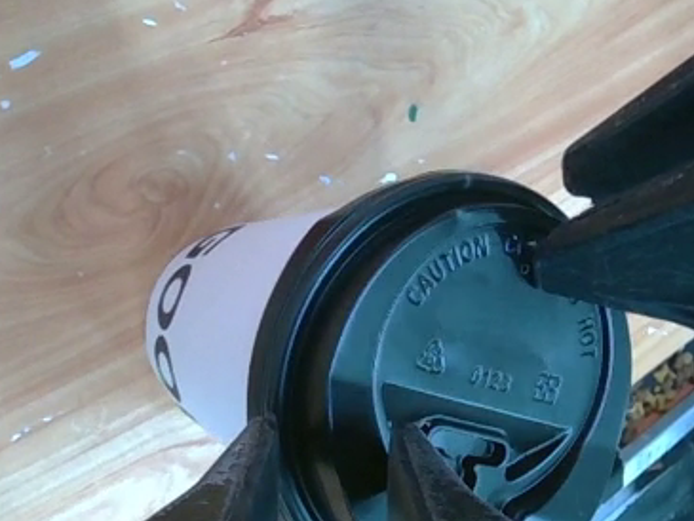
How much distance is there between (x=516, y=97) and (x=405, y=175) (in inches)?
2.42

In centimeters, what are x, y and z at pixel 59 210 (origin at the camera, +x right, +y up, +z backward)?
(-8.1, 1.4, -23.4)

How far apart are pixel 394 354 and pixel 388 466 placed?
0.075ft

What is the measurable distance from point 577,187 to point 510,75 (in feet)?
0.52

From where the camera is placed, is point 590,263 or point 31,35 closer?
point 590,263

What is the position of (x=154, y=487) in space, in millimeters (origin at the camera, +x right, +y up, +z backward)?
(-60, -71, -252)

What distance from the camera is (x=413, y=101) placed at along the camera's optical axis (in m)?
0.30

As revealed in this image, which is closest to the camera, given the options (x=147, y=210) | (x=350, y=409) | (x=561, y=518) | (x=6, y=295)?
(x=350, y=409)

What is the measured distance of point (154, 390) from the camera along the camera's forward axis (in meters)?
0.25

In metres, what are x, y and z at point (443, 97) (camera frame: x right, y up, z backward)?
(0.035, 0.059, -0.308)

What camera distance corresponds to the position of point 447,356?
6.25 inches

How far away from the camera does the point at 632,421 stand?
40.4cm

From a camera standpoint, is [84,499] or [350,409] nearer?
[350,409]

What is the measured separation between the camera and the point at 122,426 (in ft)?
0.81

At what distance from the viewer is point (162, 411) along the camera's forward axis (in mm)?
253

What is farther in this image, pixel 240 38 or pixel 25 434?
pixel 240 38

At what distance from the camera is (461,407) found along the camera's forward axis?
0.16m

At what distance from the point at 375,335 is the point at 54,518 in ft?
0.46

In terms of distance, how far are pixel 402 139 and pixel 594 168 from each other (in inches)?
5.13

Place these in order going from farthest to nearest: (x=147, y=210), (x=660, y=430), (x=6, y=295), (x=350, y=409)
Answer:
(x=660, y=430), (x=147, y=210), (x=6, y=295), (x=350, y=409)

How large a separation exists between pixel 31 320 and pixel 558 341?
14.5 cm

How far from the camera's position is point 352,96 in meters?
0.29

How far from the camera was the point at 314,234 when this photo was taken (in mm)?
155
